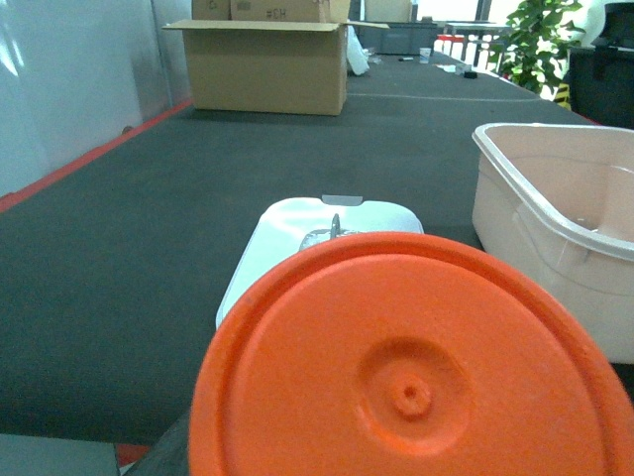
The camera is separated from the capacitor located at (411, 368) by 7.7 centimetres.
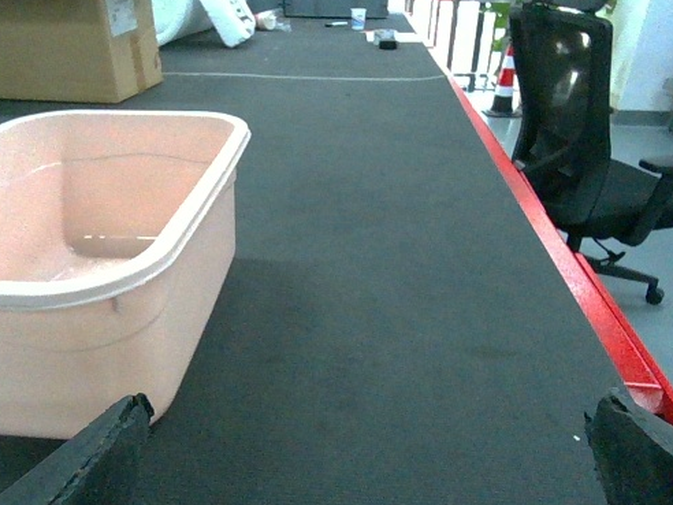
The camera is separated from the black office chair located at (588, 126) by 155.3 centimetres.
